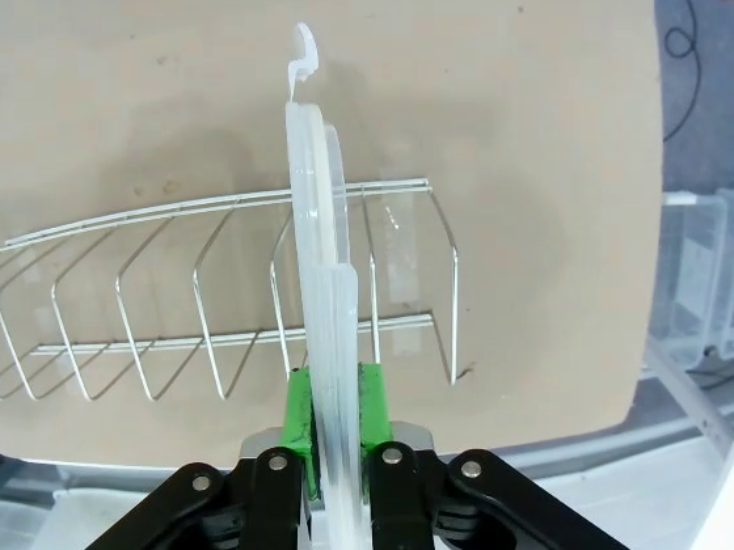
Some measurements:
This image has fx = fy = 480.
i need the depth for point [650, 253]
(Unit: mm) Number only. 290
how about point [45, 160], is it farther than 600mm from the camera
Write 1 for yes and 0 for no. 0
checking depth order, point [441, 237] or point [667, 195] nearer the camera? point [441, 237]
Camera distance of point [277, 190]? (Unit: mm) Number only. 272
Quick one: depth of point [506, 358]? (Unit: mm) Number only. 313
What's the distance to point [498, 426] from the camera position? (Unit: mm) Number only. 332
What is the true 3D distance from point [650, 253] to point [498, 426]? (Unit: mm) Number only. 167
